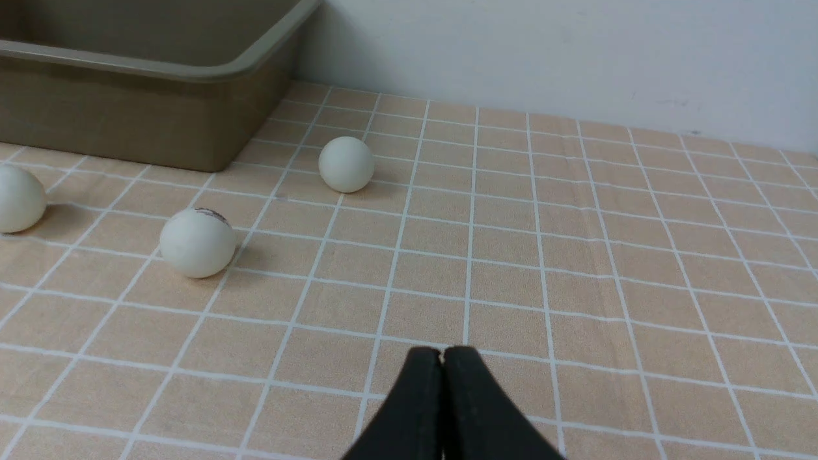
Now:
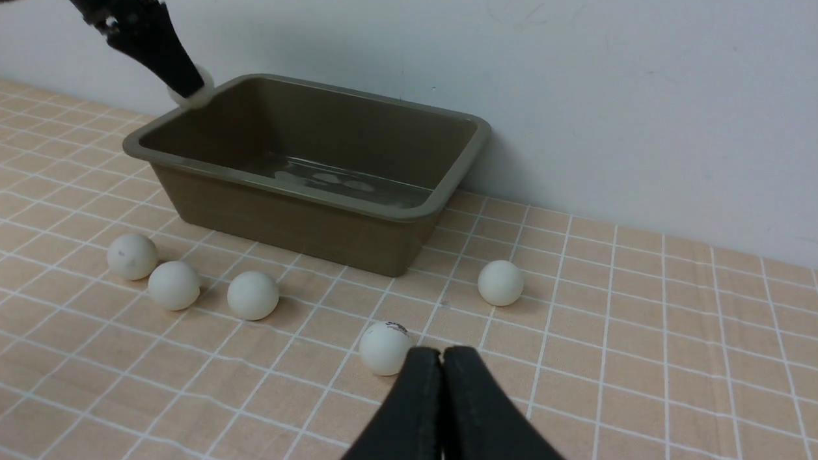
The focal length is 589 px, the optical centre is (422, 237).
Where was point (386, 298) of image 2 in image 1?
[202, 196]
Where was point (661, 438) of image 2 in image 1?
[539, 306]
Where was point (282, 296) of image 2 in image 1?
[56, 203]
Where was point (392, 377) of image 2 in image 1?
[211, 279]
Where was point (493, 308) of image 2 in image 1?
[341, 195]
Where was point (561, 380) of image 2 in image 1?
[423, 262]
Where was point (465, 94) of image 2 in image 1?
out of view
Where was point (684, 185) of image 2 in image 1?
[544, 52]
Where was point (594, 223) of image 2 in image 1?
[454, 107]
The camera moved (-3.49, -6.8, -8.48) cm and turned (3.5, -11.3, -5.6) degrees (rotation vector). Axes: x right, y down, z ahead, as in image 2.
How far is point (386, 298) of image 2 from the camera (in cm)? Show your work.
In image 1: (202, 196)
Lens distortion: small
Without the rotation = (202, 196) rotated by (-3.5, 11.3, 5.6) degrees = (330, 219)
Shift in y = 219 - 298 = -79 px
Pixels from centre = 219 - 237 = -18 px
Depth = (focal length * move down - pixels from centre * move ahead) / shift = (589 * (-6.8) - (-18) * (-8.48)) / (-79) = (-4005.2 - 152.64) / (-79) = -4157.84 / (-79) = 52.6 cm
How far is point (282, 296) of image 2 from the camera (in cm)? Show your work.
In image 1: (56, 203)
Lens distortion: small
Without the rotation = (56, 203) rotated by (-3.5, 11.3, 5.6) degrees = (205, 214)
Shift in y = 214 - 296 = -82 px
Pixels from centre = 214 - 237 = -23 px
Depth = (focal length * move down - pixels from centre * move ahead) / shift = (589 * (-6.8) - (-23) * (-8.48)) / (-82) = (-4005.2 - 195.04) / (-82) = -4200.24 / (-82) = 51.2 cm
